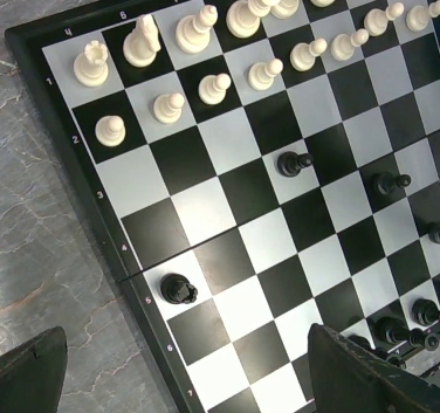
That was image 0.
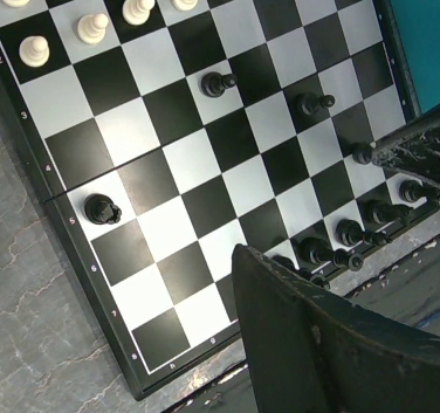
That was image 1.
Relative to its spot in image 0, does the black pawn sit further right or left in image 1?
left
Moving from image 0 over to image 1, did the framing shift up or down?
down
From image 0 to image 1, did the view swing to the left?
no
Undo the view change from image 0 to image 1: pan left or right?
left
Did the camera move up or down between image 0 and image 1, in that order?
down
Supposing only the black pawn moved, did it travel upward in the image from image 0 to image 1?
yes
